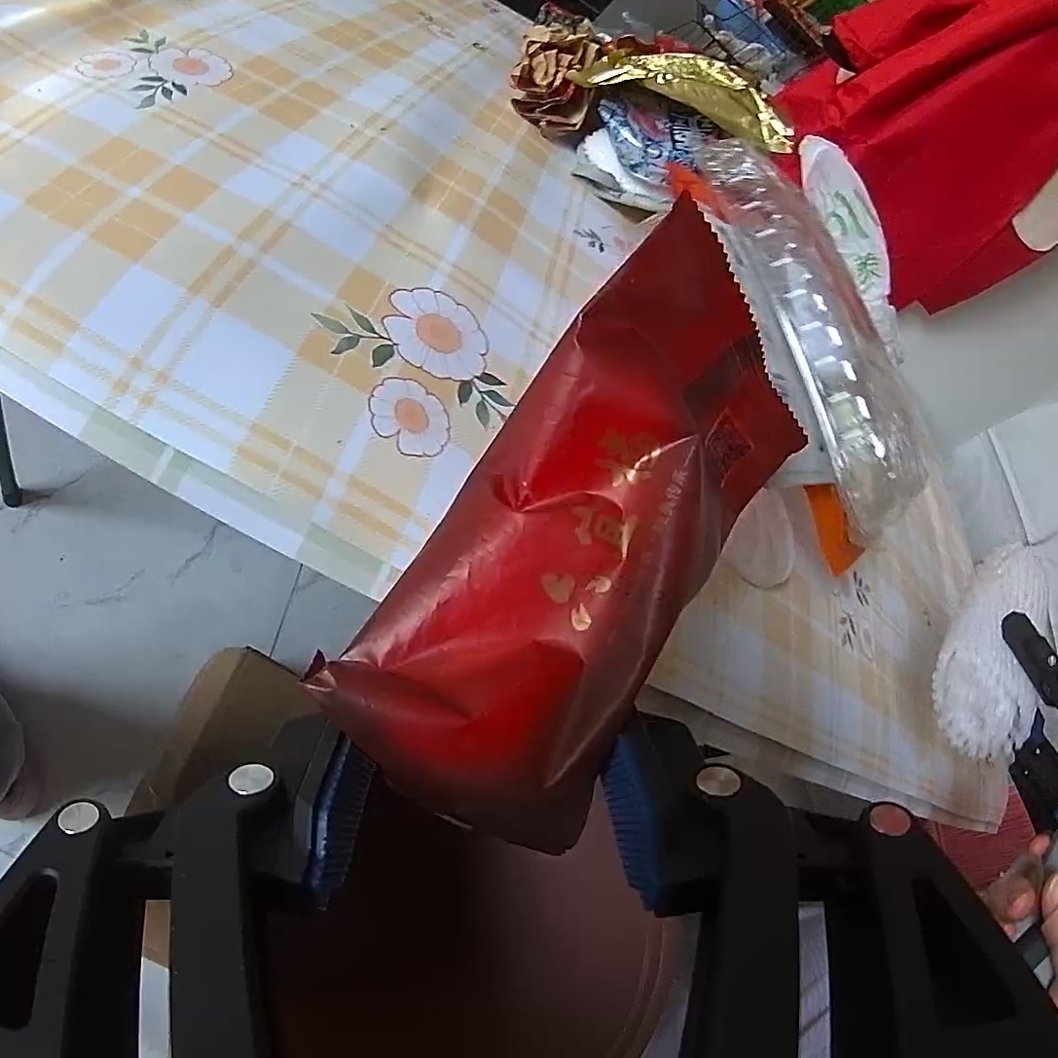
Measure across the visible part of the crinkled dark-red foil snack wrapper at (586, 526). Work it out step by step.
Real size ≈ 4.1 cm
Opposite edges: (486, 451), (689, 603)
Size in the image = √((689 - 486)² + (603 - 451)²) = 254 px
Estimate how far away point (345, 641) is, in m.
0.646
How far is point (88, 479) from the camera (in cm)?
54.4
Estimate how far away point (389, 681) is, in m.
0.080
